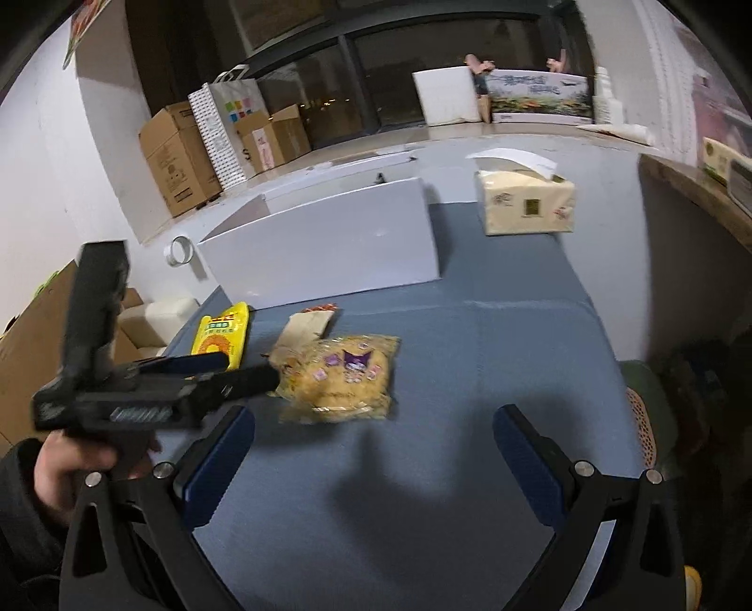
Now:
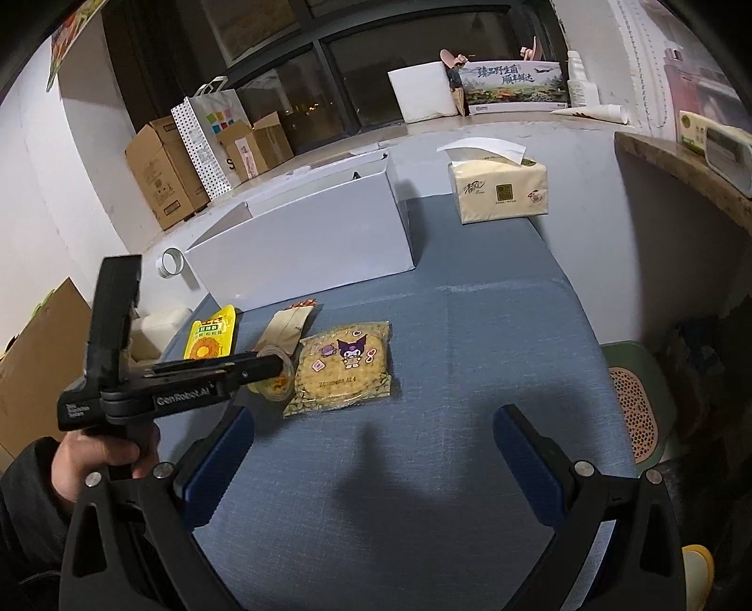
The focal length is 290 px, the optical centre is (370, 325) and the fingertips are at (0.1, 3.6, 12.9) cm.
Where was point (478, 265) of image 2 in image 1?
[505, 280]
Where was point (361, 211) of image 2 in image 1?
[387, 216]
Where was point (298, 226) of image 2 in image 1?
[322, 226]
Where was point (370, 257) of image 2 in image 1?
[394, 264]
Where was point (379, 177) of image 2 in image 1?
[410, 183]
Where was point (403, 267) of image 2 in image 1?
[428, 276]
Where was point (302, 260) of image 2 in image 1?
[324, 262]
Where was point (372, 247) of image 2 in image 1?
[396, 254]
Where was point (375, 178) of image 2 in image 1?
[405, 183]
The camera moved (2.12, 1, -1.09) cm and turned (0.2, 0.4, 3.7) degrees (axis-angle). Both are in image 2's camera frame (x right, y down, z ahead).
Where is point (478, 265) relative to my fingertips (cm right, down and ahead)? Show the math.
Same point in image 1: (505, 280)
Lens distortion: too large to triangulate
Depth by eye ≈ 29.9 cm
Right of the camera ≈ 11.9 cm
Down from the camera ≈ -6.6 cm
From the fingertips = (right, down, depth) - fingertips = (11.9, -6.6, 29.9) - (0.1, 3.6, 12.9) = (11.8, -10.2, 17.0) cm
Between the fingers? no
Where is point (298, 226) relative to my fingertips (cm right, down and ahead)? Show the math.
Same point in image 1: (322, 226)
Lens distortion: too large to triangulate
Depth by eye ≈ 29.7 cm
Right of the camera ≈ -7.9 cm
Down from the camera ≈ -10.8 cm
From the fingertips = (right, down, depth) - fingertips = (-7.9, -10.8, 29.7) - (0.1, 3.6, 12.9) = (-8.0, -14.4, 16.8) cm
Between the fingers? no
